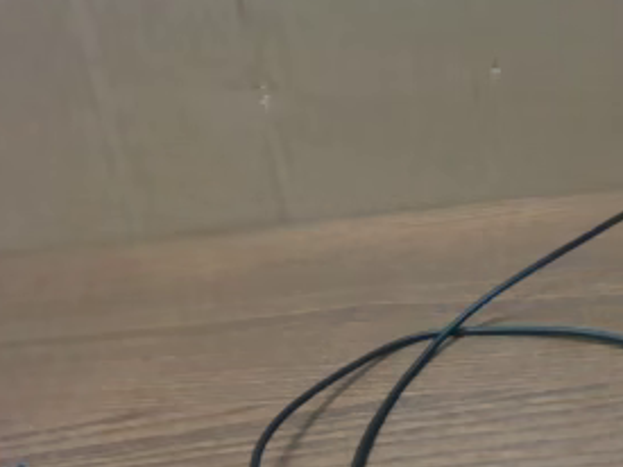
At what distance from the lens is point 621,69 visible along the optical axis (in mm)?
555

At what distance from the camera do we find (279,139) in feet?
2.085

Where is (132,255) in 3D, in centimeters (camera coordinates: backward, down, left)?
(-67.1, 1.9, 15.6)

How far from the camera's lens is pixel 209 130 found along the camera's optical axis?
2.113 ft

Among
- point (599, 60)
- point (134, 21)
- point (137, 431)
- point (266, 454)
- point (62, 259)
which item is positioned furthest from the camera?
point (62, 259)

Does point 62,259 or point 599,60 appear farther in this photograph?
point 62,259

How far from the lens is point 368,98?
605 millimetres

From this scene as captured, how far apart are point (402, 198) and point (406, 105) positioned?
3.22 inches

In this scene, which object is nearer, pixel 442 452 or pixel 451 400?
pixel 442 452

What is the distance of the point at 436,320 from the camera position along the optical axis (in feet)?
1.549

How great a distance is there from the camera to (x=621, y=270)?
0.480m

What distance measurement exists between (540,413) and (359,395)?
0.102 meters

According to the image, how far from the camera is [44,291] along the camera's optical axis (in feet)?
2.091

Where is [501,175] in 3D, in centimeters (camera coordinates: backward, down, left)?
(-60.9, -4.9, -16.1)

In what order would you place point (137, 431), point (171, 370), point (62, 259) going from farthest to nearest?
point (62, 259), point (171, 370), point (137, 431)

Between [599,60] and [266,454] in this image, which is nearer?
[266,454]

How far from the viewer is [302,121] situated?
2.050ft

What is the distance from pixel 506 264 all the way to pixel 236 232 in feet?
0.836

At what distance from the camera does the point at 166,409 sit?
1.466 ft

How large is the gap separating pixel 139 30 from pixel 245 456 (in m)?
0.379

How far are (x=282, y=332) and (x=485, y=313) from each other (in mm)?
136

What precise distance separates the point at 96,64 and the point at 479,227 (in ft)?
1.142

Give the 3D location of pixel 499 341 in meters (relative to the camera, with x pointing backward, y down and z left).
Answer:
(-0.437, 0.065, -0.115)
